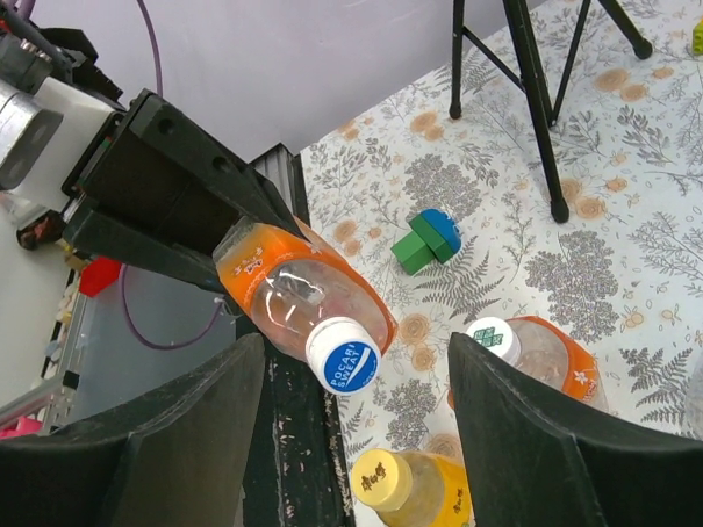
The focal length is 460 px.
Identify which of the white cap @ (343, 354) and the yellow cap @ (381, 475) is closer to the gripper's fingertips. The white cap
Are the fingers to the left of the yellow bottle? Yes
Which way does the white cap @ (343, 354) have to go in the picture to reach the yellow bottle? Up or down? Down
